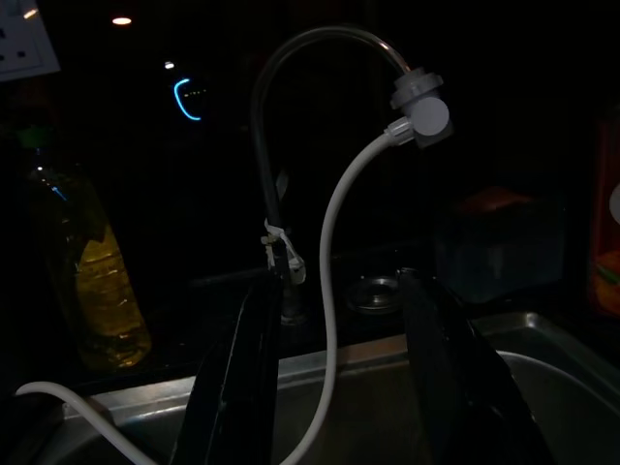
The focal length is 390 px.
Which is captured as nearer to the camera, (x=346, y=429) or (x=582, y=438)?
(x=582, y=438)

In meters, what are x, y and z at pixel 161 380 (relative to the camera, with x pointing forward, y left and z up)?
(0.420, 0.160, -0.168)

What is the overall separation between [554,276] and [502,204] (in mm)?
110

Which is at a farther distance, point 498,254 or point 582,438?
point 498,254

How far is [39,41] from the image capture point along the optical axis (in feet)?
1.31

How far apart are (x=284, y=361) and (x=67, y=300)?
0.25m

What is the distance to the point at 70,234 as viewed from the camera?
1.328 ft

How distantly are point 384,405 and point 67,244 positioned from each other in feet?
1.23

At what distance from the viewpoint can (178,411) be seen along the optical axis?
401 mm

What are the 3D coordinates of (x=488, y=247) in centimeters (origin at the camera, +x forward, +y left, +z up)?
(43.1, -19.7, -2.6)

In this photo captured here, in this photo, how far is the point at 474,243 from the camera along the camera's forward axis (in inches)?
16.97

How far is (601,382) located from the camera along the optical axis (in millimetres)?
344

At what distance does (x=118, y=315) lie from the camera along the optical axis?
1.423ft

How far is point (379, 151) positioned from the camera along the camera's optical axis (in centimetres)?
32.6

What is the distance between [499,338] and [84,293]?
0.46 meters

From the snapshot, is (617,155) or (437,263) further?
(437,263)

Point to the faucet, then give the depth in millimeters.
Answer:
(279, 54), 347 millimeters

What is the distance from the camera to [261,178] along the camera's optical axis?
409 mm
